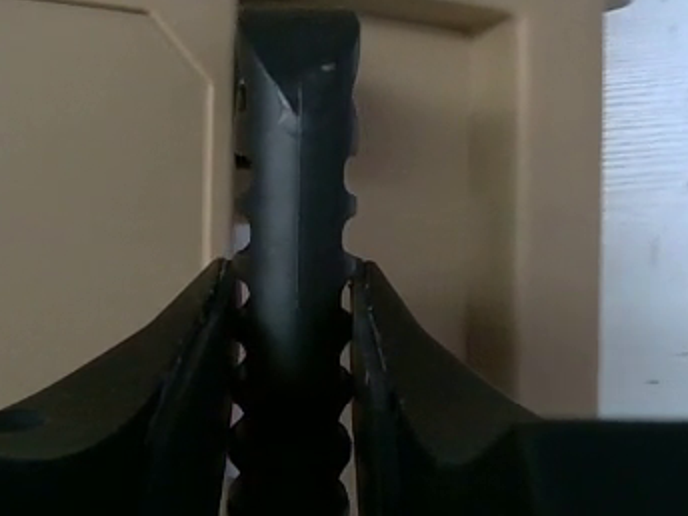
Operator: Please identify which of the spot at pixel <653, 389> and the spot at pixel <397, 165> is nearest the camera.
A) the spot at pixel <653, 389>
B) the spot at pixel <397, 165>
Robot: B) the spot at pixel <397, 165>
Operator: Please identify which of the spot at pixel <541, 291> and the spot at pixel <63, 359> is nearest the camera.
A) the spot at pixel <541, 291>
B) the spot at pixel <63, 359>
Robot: B) the spot at pixel <63, 359>
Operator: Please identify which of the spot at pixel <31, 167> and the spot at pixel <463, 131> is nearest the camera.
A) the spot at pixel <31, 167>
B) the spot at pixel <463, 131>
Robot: A) the spot at pixel <31, 167>
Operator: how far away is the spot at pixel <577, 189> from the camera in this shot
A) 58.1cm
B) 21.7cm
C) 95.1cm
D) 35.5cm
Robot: B) 21.7cm
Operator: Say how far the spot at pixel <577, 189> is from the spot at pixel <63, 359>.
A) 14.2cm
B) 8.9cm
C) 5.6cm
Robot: A) 14.2cm
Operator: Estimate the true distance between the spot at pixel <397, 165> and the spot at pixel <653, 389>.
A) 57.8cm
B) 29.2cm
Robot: B) 29.2cm
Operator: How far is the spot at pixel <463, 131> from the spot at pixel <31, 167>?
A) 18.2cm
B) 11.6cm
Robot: B) 11.6cm
